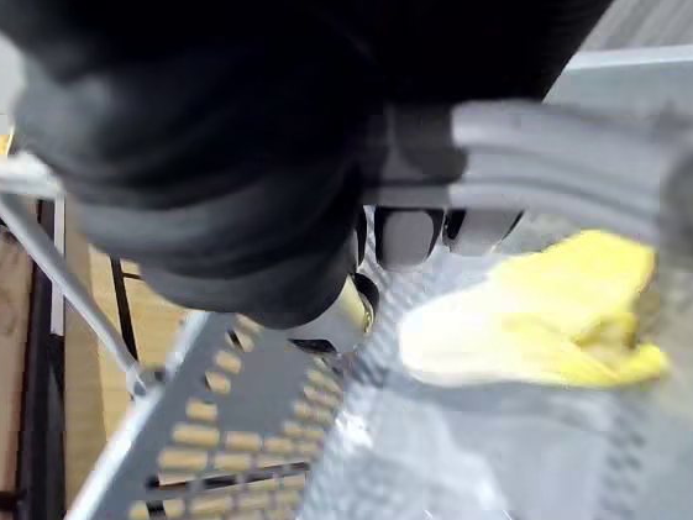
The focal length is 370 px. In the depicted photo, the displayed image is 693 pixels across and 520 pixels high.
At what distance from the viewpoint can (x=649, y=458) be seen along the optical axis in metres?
0.217

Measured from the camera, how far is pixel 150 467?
0.559 ft

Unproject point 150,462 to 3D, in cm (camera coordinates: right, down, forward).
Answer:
(-9.2, 9.5, 17.0)

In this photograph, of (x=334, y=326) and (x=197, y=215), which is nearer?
(x=197, y=215)

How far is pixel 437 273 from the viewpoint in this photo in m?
0.329

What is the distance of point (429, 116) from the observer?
6.4 cm

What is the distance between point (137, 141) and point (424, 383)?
0.289 metres

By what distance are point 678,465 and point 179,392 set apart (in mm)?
273

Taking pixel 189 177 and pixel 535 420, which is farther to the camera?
pixel 535 420

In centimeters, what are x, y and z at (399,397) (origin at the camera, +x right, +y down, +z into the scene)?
(4.4, 11.3, 30.7)

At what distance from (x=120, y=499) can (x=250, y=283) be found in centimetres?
16.2

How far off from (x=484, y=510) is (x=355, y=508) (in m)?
0.092

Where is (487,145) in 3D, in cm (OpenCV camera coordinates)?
(2.3, -1.9, 6.2)

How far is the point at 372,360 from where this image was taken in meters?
0.326

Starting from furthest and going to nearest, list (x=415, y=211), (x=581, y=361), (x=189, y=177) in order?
(x=581, y=361)
(x=415, y=211)
(x=189, y=177)

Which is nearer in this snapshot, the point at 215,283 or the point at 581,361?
the point at 215,283

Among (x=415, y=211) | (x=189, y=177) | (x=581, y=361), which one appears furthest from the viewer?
(x=581, y=361)

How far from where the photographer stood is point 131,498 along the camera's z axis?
0.164m

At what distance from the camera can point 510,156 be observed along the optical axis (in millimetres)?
62

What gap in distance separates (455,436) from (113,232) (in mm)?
283

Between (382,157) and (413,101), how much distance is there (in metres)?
0.010

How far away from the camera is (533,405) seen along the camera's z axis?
262 mm

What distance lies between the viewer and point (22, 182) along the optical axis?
115 mm
